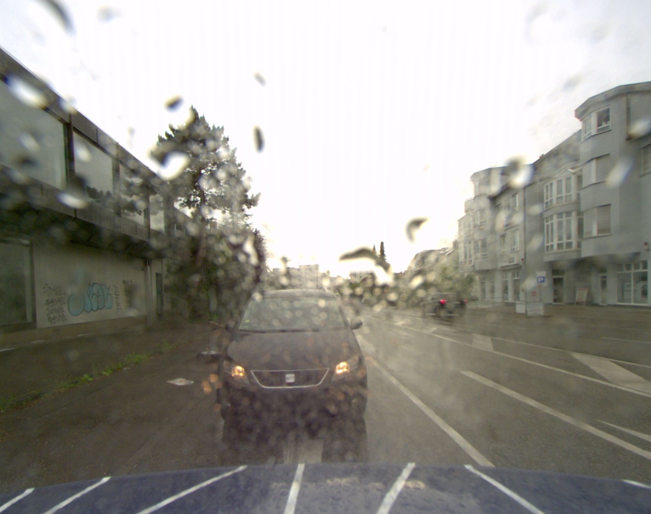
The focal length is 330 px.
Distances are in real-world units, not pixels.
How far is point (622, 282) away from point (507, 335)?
15.8 meters

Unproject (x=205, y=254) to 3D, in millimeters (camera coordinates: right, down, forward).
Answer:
(-7533, -110, 19933)

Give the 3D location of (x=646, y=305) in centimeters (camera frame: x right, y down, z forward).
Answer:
(1720, 274, 1867)

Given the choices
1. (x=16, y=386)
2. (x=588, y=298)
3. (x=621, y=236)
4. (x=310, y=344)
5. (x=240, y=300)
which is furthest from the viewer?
(x=240, y=300)

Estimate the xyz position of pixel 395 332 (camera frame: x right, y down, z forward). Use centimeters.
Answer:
(299, 331, 1402)

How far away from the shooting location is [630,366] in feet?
22.6

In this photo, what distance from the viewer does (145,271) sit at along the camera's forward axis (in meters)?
16.4

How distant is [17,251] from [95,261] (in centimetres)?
234

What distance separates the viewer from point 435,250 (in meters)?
77.4

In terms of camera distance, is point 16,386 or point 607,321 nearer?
point 16,386

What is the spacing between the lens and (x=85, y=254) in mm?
11945

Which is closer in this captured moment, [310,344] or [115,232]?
[310,344]

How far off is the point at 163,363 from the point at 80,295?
609cm

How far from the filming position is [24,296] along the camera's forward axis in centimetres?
917

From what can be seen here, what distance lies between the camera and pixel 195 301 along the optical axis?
18345 mm

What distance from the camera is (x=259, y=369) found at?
337 centimetres

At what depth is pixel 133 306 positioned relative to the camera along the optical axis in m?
15.0

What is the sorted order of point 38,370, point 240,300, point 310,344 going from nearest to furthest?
point 310,344
point 38,370
point 240,300

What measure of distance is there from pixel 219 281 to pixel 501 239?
24.1 meters

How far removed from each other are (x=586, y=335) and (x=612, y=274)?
12596 mm

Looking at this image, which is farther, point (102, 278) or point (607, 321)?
point (607, 321)

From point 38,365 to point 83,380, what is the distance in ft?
6.99

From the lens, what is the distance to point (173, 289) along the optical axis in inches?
755
